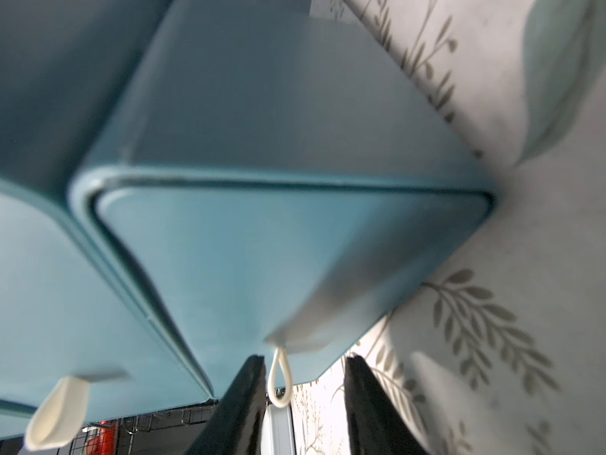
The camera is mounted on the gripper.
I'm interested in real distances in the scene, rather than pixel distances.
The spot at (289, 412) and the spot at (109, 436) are 38.5 cm apart.
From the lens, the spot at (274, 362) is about 10.6 cm away.
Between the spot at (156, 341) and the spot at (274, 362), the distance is 4.8 cm.
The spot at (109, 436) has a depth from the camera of 46.2 cm.
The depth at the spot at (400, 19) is 8.7 cm.
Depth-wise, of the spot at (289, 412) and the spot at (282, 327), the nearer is the spot at (282, 327).
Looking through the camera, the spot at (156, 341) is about 7.7 cm away.
